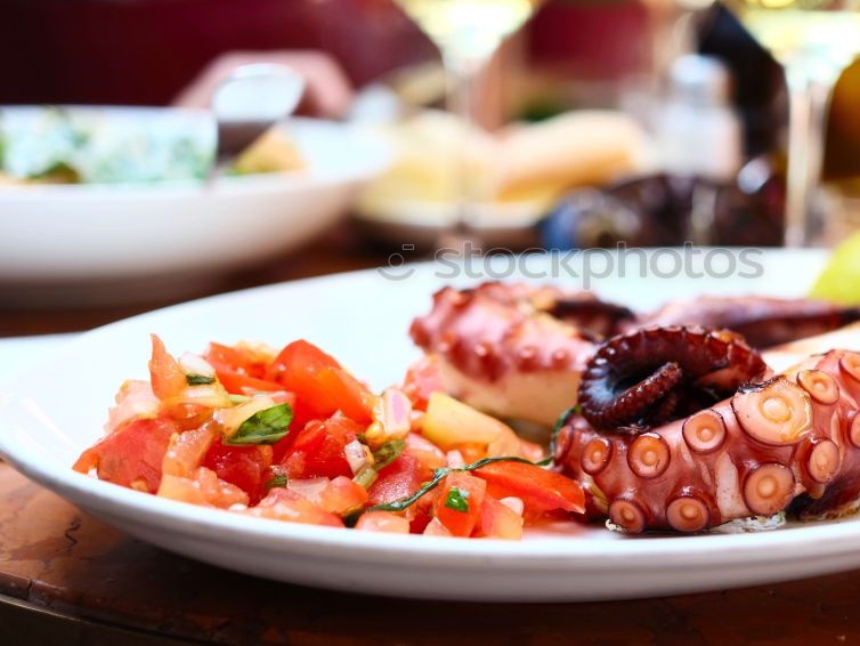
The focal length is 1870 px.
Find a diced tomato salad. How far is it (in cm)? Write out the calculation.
Position in the image: (323, 445)
Edge pixels: (111, 411), (579, 490)
Span in the image = sqrt((579 - 111)^2 + (490 - 411)^2) = 475 px
Actual span: about 10.6 cm
Depth = focal length * actual span / span in the image = 1870 * 10.6 / 475 = 41.7 cm
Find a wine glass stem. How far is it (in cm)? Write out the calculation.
Position in the image: (457, 162)
Edge pixels: (460, 247), (462, 57)
Span in the image = sqrt((462 - 460)^2 + (247 - 57)^2) = 190 px
Actual span: about 7.3 cm
Depth = focal length * actual span / span in the image = 1870 * 7.3 / 190 = 71.8 cm
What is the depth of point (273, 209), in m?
0.644
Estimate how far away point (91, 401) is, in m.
0.445
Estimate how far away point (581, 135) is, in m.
0.836
